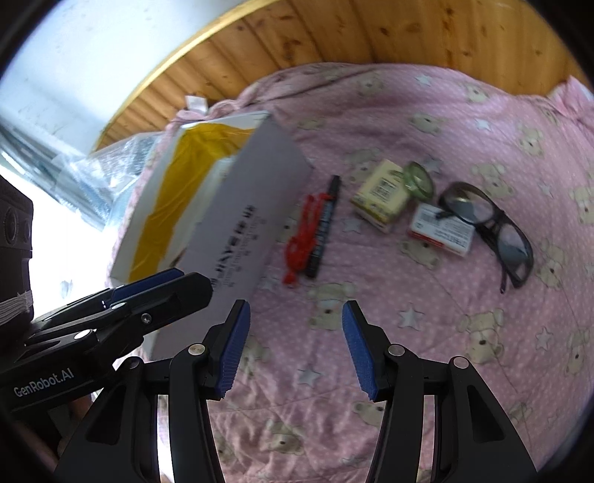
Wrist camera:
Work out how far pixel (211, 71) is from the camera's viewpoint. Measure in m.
Roughly 0.378 metres.
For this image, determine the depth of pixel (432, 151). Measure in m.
It's roughly 0.238 metres from the lens.
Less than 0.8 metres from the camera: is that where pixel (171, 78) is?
yes
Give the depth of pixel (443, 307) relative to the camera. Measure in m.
Roughly 0.191 metres from the viewpoint.
